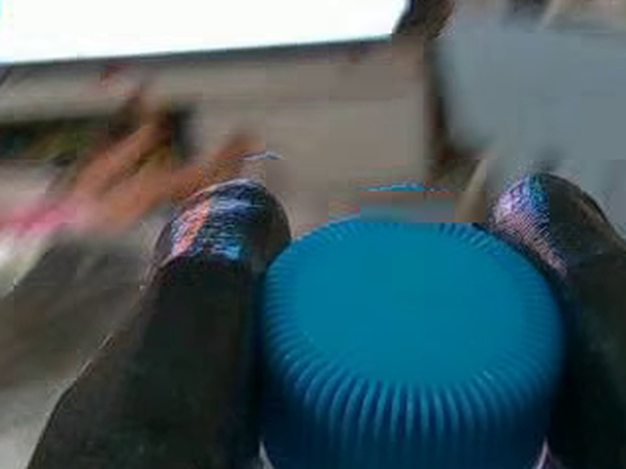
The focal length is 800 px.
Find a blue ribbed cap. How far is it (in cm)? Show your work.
Pixel: (410, 334)
Edges: (264, 377), (558, 377)
Span in pixels = 558 - 264 = 294 px
Actual span: about 2.6 cm
Distance = focal length * actual span / span in pixels = 800 * 2.6 / 294 = 7.1 cm
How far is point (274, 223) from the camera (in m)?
0.093
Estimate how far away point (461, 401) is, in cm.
6.6
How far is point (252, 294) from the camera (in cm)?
7.5
